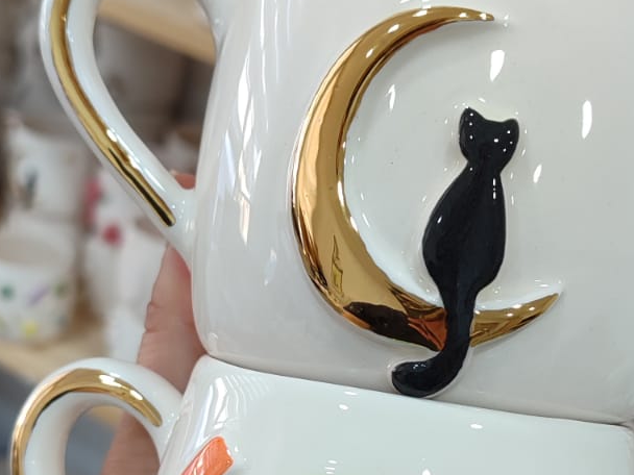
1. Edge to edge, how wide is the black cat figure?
about 0.6in
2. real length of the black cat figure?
about 1.9in
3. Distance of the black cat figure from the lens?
about 11.6in
